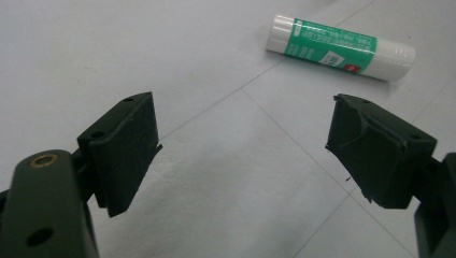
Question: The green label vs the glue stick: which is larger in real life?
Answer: glue stick

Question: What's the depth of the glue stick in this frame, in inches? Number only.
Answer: 6.0

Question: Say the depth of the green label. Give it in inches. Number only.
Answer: 6.1

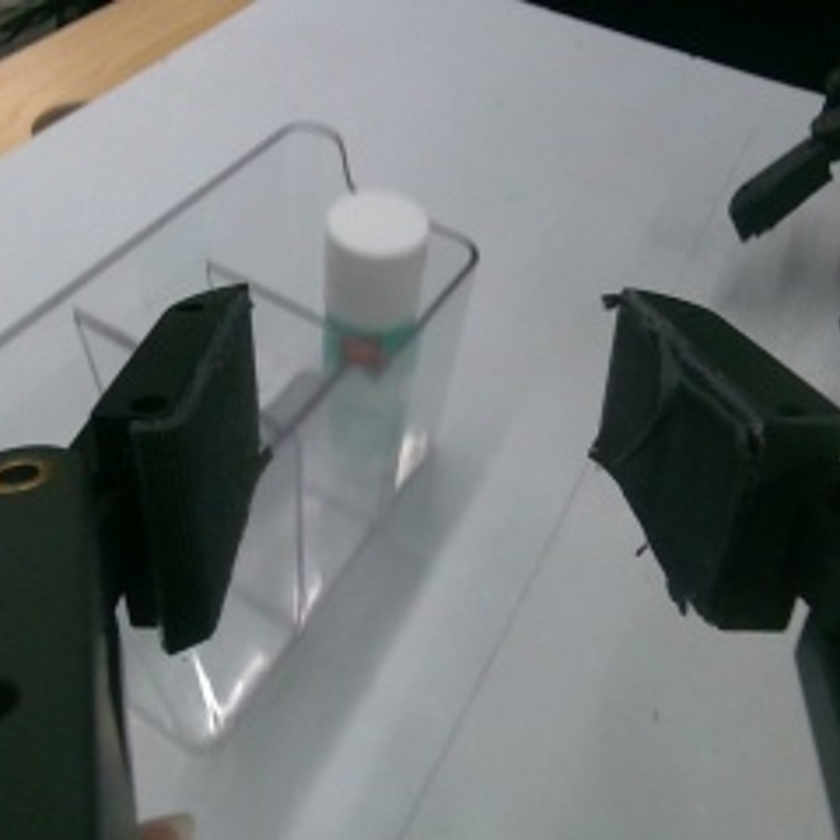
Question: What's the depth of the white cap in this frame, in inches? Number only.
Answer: 7.4

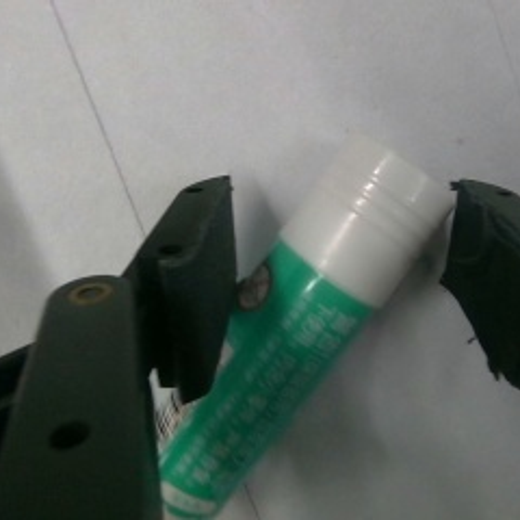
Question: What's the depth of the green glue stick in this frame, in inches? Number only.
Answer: 3.3

